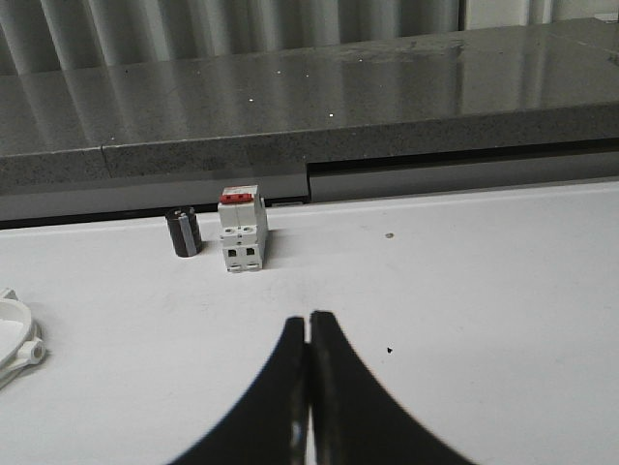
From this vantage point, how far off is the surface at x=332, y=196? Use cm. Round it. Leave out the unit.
59
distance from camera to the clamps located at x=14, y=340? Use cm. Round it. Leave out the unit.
41
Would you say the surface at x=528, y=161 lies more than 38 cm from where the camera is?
yes
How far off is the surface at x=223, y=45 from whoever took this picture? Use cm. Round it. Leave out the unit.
105
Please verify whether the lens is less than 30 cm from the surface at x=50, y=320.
no
